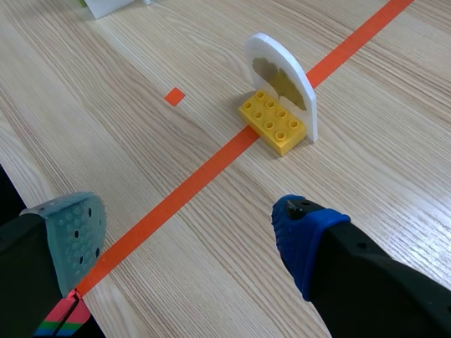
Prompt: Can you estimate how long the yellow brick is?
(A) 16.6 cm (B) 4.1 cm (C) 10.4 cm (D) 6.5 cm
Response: (D) 6.5 cm

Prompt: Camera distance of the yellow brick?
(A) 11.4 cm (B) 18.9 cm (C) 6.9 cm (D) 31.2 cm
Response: (D) 31.2 cm

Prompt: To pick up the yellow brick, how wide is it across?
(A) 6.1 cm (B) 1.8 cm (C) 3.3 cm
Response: (C) 3.3 cm

